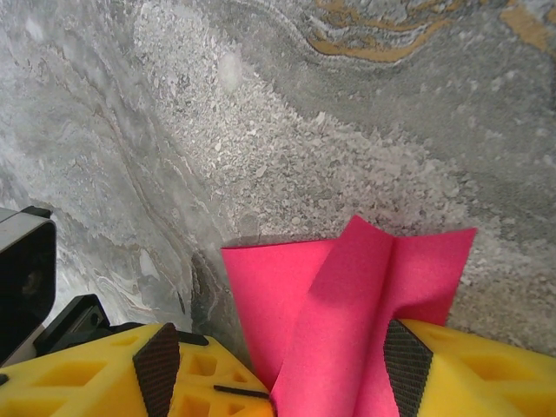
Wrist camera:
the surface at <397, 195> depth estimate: 84 mm
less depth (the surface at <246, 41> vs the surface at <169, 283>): the surface at <246, 41>
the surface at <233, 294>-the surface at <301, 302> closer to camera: the surface at <301, 302>
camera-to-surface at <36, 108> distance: 266 mm
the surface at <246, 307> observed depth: 135 mm
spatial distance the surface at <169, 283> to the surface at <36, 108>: 199 mm
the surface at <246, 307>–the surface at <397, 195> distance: 79 mm
